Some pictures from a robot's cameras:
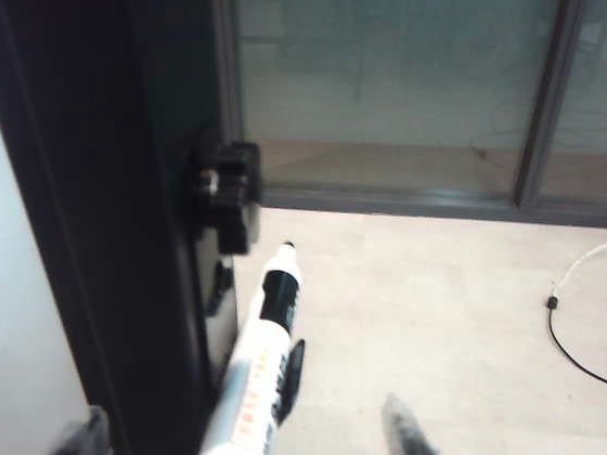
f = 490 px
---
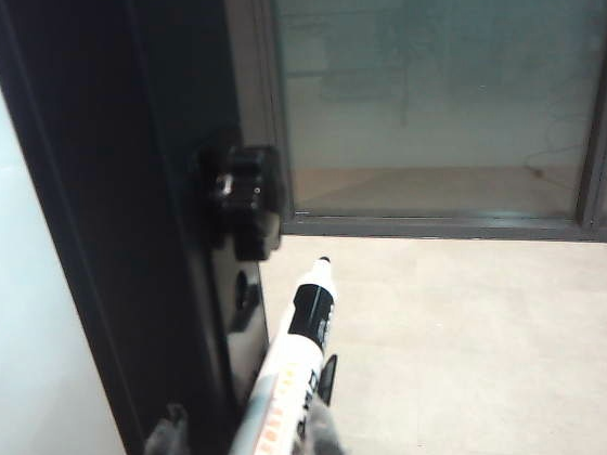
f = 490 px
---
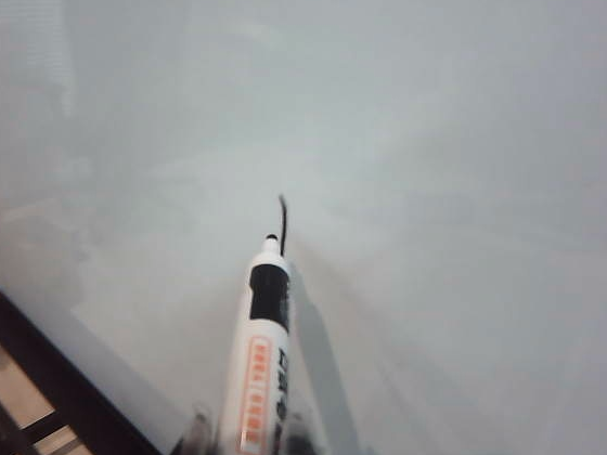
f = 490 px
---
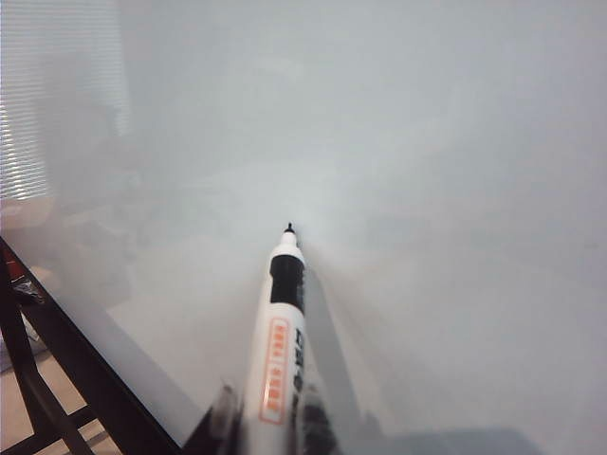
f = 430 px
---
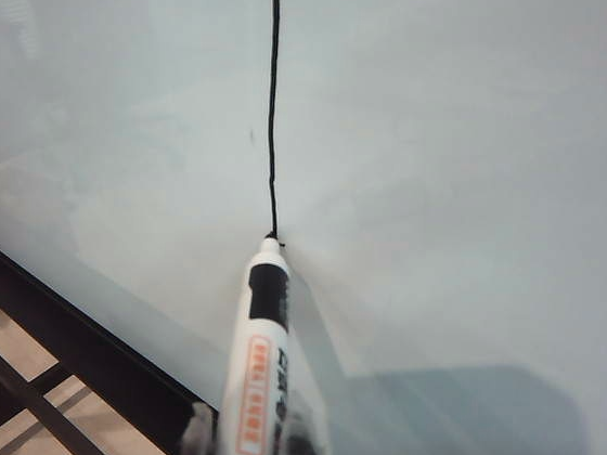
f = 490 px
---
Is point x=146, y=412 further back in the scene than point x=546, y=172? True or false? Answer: True.
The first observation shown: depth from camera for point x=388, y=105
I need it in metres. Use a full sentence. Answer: Looking through the camera, point x=388, y=105 is about 1.74 m away.
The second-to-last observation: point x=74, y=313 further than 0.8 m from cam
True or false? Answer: False.
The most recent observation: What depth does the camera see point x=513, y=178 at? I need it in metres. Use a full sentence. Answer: Looking through the camera, point x=513, y=178 is about 0.12 m away.
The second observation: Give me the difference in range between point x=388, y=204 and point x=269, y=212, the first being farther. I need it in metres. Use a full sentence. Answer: The offset in depth of point x=388, y=204 relative to point x=269, y=212 is 1.79 m.
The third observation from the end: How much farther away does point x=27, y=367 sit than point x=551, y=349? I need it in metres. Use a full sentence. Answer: Depth-wise, point x=27, y=367 exceeds point x=551, y=349 by 0.35 m.
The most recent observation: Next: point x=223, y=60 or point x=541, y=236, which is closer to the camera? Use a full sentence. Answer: When point x=223, y=60 and point x=541, y=236 are compared by distance to the camera, the closer is point x=541, y=236.
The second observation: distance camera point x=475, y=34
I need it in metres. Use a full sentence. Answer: Point x=475, y=34 appears at a camera distance of 1.56 m.
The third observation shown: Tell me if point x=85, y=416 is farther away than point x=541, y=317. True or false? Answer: True.
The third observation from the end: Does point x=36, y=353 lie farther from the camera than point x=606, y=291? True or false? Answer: True.
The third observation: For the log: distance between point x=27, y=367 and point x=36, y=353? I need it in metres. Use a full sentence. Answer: Between point x=27, y=367 and point x=36, y=353, the distance is 0.02 m.
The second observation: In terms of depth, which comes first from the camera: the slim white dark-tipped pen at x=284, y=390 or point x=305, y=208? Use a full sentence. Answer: Weighing the slim white dark-tipped pen at x=284, y=390 against point x=305, y=208 for camera distance, the nearer is the slim white dark-tipped pen at x=284, y=390.
